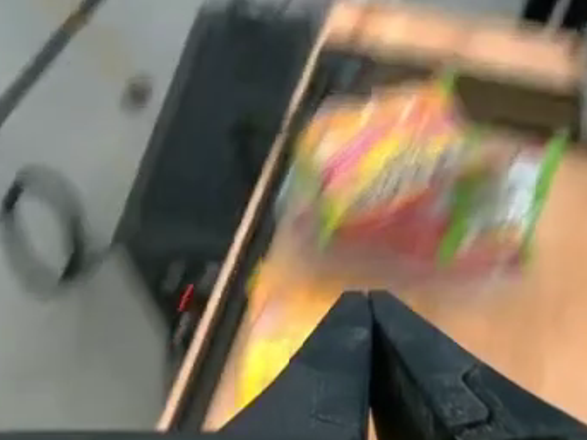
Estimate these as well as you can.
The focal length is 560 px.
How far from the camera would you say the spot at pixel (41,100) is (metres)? 1.824
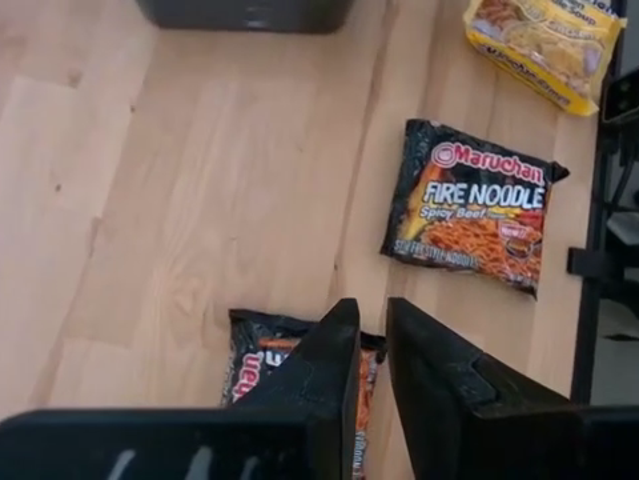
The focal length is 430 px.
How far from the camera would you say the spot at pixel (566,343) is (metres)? 0.375
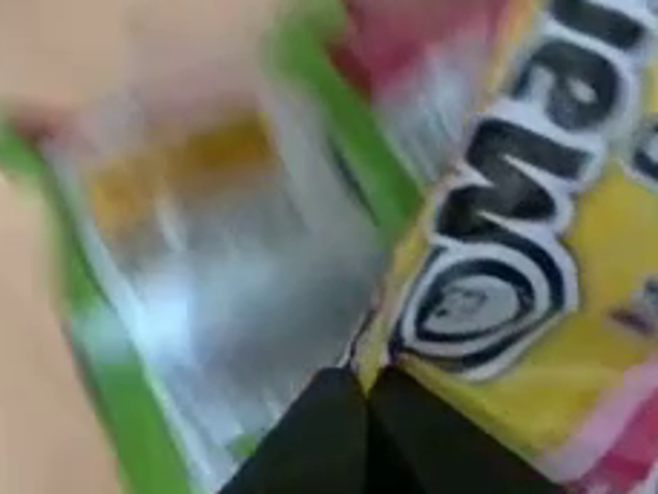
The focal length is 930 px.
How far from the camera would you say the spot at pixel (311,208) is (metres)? 0.166
